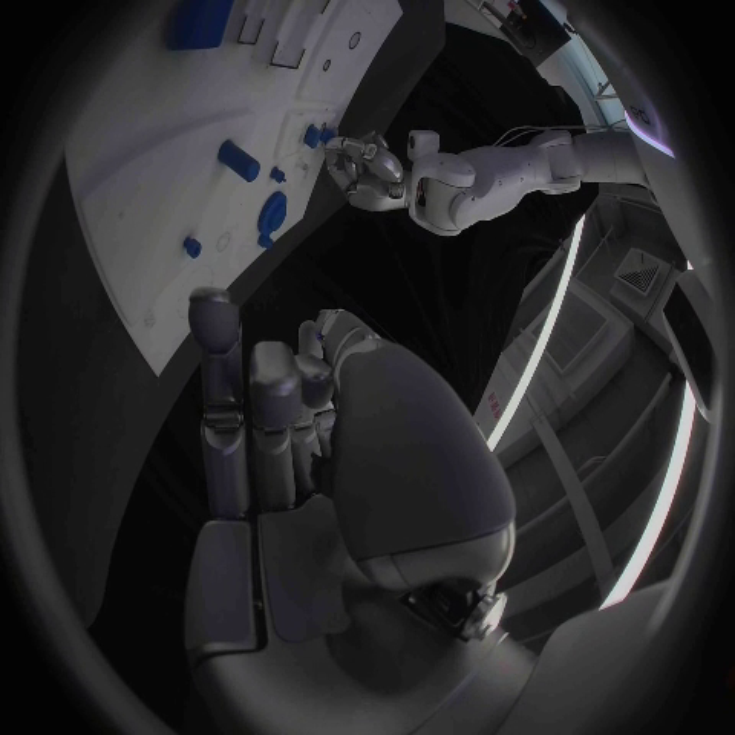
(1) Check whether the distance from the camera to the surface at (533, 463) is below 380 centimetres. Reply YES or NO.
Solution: YES.
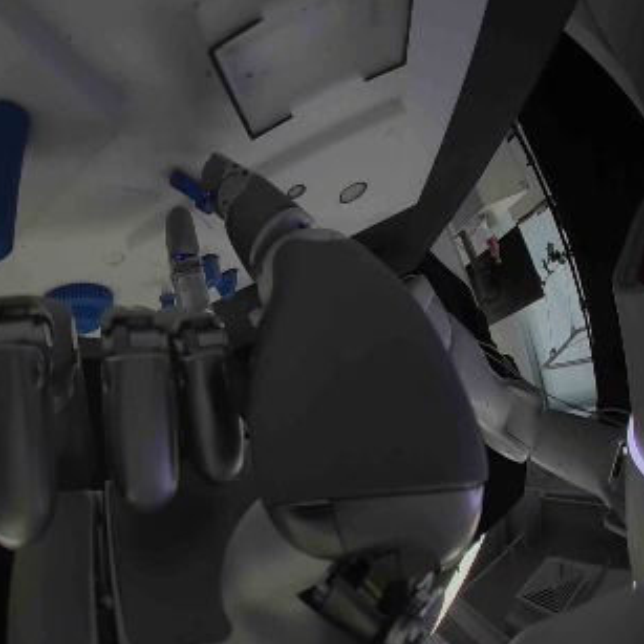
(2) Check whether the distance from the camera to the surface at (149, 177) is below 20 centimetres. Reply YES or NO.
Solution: YES.
